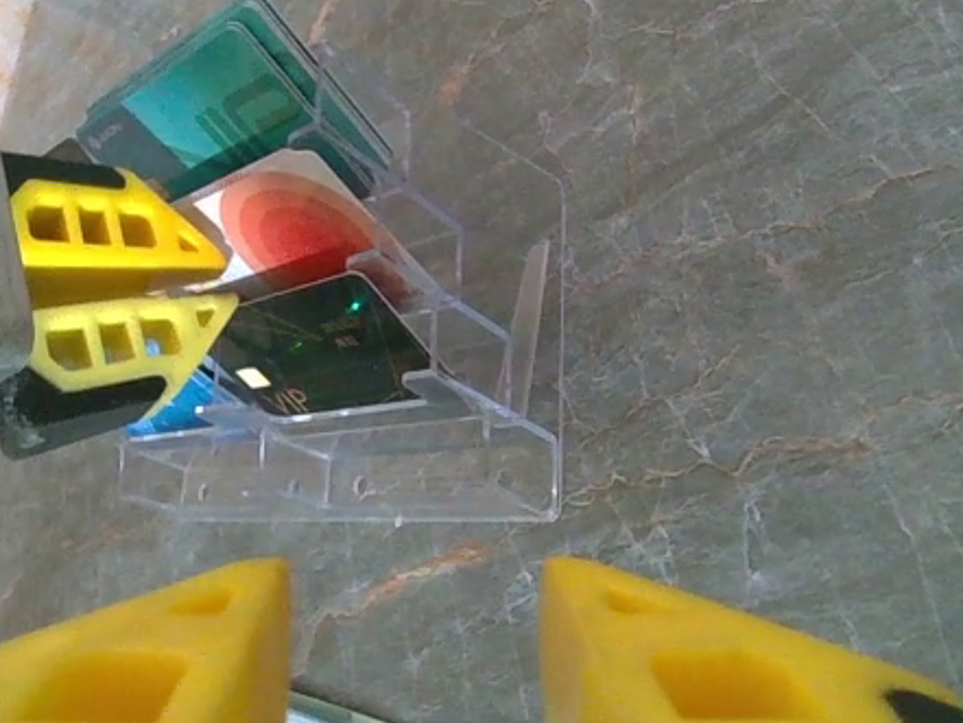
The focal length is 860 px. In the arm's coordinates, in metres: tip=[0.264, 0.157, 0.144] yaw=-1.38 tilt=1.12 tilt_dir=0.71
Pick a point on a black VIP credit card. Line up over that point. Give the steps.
Black VIP credit card: pixel (315, 348)
Going straight down, the gripper lands at: (865, 632)
Gap right in the picture: about -0.113 m
Gap up in the picture: about 0.078 m
Picture right, in the arm's axes = (cos(yaw), sin(yaw)) = (cos(-1.38), sin(-1.38)) = (0.190, -0.982)
Picture up, in the arm's axes = (-sin(yaw), cos(yaw)) = (0.982, 0.190)
Move = gap right * picture right + gap up * picture up = -0.113 * (0.190, -0.982) + 0.078 * (0.982, 0.190) = (0.055, 0.126) m
Goal = tip + move = (0.264, 0.157) + (0.055, 0.126) = (0.319, 0.283) m
Distance to move = sqrt(0.055^2 + 0.126^2) = 0.137 m
Lined up before the move (within 0.02 m)? 0.137 >= 0.02, so no
